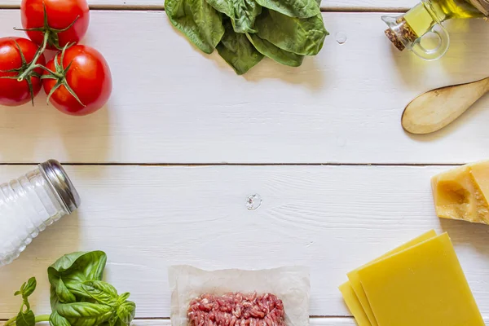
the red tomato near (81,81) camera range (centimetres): 63.8
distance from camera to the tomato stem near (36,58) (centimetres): 62.1
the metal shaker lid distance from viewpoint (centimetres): 65.4
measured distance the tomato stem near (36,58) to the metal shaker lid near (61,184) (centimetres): 10.7
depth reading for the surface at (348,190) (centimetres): 70.4
